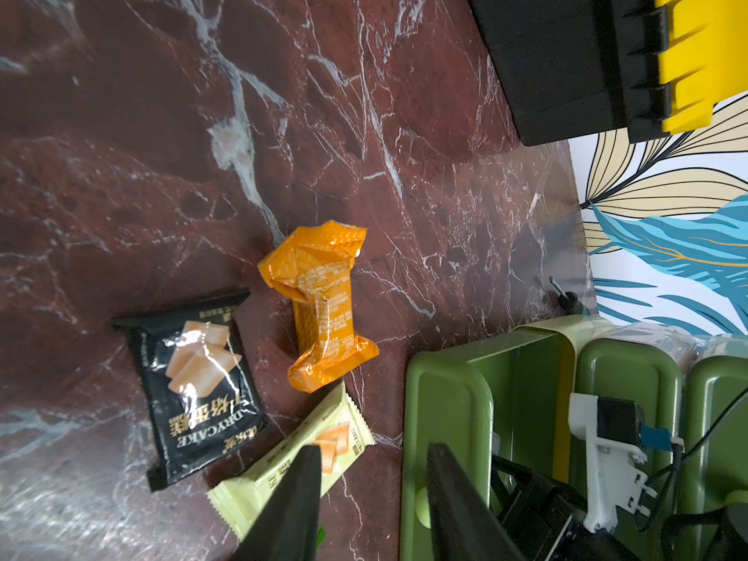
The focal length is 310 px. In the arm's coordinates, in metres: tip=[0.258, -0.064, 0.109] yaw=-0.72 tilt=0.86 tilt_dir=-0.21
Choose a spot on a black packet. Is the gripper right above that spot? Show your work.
Black packet: at (207, 415)
Spot straight below the gripper: (251, 379)
Error right in the picture ≈ -0.020 m
Error up in the picture ≈ -0.011 m
Picture right, in the arm's axes = (cos(yaw), sin(yaw)) = (cos(-0.72), sin(-0.72)) = (0.752, -0.659)
Picture up, in the arm's axes = (-sin(yaw), cos(yaw)) = (0.659, 0.752)
Move = error right × picture right + error up × picture up = -0.020 × (0.752, -0.659) + (-0.011) × (0.659, 0.752) = (-0.022, 0.005) m
Goal = tip + move = (0.258, -0.064) + (-0.022, 0.005) = (0.236, -0.059) m
Length of the move = √((-0.022)² + 0.005²) = 0.023 m
Lined up (within 0.02 m)? 0.023 ≥ 0.02, so no
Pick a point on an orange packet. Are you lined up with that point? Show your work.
Orange packet: at (306, 269)
Spot straight below the gripper: (251, 379)
Error right in the picture ≈ 0.028 m
Error up in the picture ≈ 0.050 m
Picture right, in the arm's axes = (cos(yaw), sin(yaw)) = (cos(-0.72), sin(-0.72)) = (0.752, -0.659)
Picture up, in the arm's axes = (-sin(yaw), cos(yaw)) = (0.659, 0.752)
Move = error right × picture right + error up × picture up = 0.028 × (0.752, -0.659) + 0.050 × (0.659, 0.752) = (0.054, 0.019) m
Goal = tip + move = (0.258, -0.064) + (0.054, 0.019) = (0.312, -0.045) m
Length of the move = √(0.054² + 0.019²) = 0.057 m
Lined up (within 0.02 m)? 0.057 ≥ 0.02, so no
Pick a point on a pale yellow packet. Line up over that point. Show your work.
Pale yellow packet: at (238, 497)
Spot straight below the gripper: (251, 379)
Error right in the picture ≈ -0.007 m
Error up in the picture ≈ -0.056 m
Picture right, in the arm's axes = (cos(yaw), sin(yaw)) = (cos(-0.72), sin(-0.72)) = (0.752, -0.659)
Picture up, in the arm's axes = (-sin(yaw), cos(yaw)) = (0.659, 0.752)
Move = error right × picture right + error up × picture up = -0.007 × (0.752, -0.659) + (-0.056) × (0.659, 0.752) = (-0.042, -0.037) m
Goal = tip + move = (0.258, -0.064) + (-0.042, -0.037) = (0.216, -0.101) m
Length of the move = √((-0.042)² + (-0.037)²) = 0.056 m
Lined up to begin with (within 0.02 m)? 0.056 ≥ 0.02, so no
